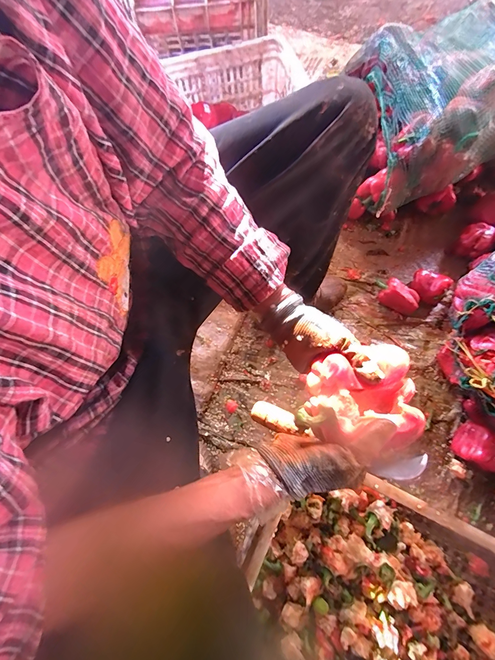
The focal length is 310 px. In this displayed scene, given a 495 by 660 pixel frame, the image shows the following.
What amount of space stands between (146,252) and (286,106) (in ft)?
0.787

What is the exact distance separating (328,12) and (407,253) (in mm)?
1112

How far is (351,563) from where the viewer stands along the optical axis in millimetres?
555

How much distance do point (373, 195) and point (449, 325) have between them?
0.391 metres

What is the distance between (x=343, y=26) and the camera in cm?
123.3

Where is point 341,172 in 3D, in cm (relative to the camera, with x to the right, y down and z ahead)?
(11.8, -19.8, 39.4)

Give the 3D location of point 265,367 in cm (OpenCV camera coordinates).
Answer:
(4.5, 9.6, 79.4)

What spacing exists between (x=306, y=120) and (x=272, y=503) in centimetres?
41.2

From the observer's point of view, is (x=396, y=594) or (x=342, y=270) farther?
(x=342, y=270)

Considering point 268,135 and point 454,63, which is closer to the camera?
point 268,135

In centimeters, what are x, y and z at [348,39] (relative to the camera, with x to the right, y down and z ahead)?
(39.2, -112.6, 121.5)

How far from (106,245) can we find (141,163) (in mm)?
81

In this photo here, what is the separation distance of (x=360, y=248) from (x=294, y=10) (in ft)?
3.679

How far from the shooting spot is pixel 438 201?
0.867 metres

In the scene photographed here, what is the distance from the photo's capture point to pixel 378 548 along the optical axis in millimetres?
587

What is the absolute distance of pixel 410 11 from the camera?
124.9 cm

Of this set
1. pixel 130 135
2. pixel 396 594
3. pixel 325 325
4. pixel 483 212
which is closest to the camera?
pixel 130 135

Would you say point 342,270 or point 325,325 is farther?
point 342,270

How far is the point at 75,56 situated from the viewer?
197mm

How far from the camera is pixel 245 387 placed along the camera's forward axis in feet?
2.562

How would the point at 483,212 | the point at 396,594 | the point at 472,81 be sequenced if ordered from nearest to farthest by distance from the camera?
the point at 396,594
the point at 472,81
the point at 483,212

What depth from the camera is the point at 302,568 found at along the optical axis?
584 mm

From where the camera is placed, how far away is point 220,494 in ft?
0.948
